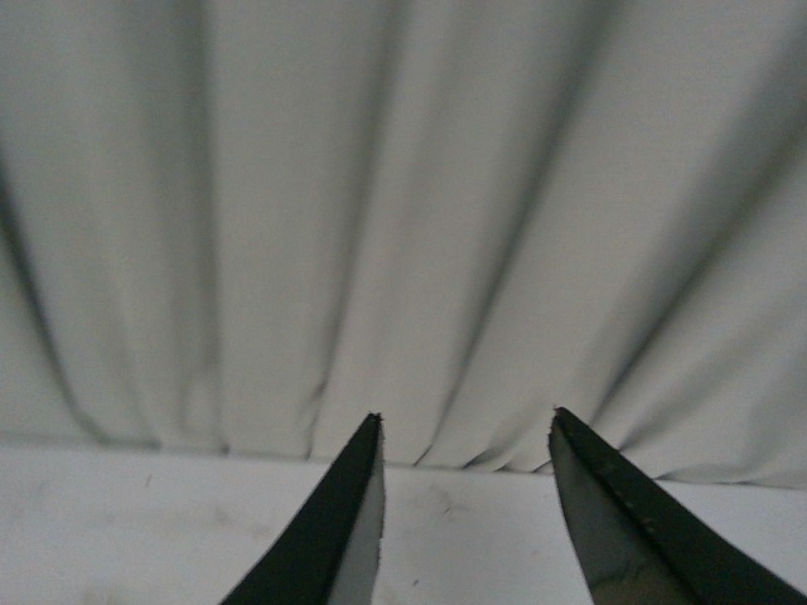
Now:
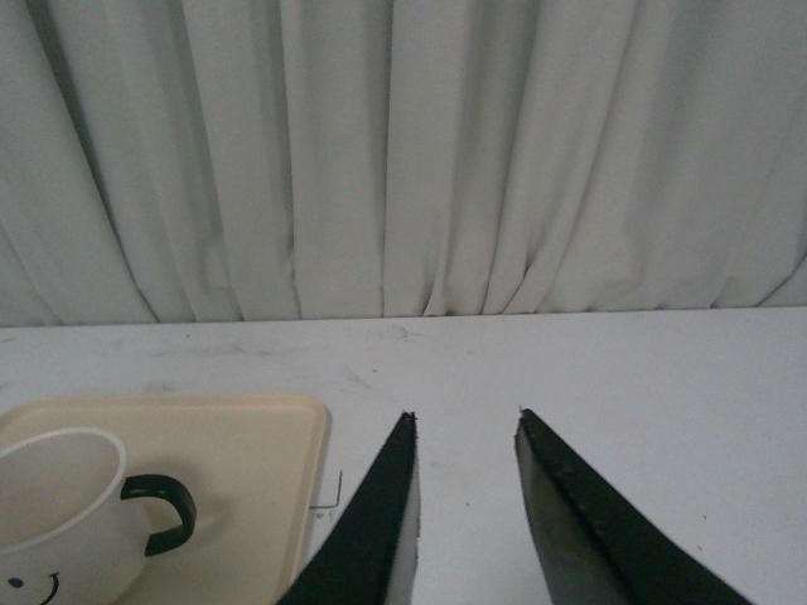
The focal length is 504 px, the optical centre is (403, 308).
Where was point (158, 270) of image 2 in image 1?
[115, 400]
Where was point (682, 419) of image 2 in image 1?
out of view
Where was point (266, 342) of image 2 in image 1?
[262, 506]
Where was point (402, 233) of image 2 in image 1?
[481, 402]
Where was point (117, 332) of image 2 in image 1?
[43, 461]
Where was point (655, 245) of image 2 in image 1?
[777, 436]
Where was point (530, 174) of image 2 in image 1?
[676, 362]
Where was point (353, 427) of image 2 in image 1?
out of view
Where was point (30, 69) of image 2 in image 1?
out of view
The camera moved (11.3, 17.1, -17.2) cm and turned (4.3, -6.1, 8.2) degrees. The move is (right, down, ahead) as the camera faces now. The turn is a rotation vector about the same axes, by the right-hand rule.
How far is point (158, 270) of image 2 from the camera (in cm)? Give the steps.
Same point in image 1: (115, 400)
Lens distortion: small
Corrected for the turn = (115, 400) rotated by (-4.3, 6.1, -8.2) degrees = (195, 469)
Shift in y = 469 - 270 = 199 px
Pixels from centre = 469 - 308 = 161 px
Depth = (focal length * move down - pixels from centre * move ahead) / shift = (504 * 17.1 - 161 * (-17.2)) / 199 = (8618.4 - (-2769.2)) / 199 = 11387.6 / 199 = 57.2 cm
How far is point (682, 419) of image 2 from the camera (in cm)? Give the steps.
Same point in image 1: out of view, so can't triangulate
Estimated depth ~ 48.0 cm
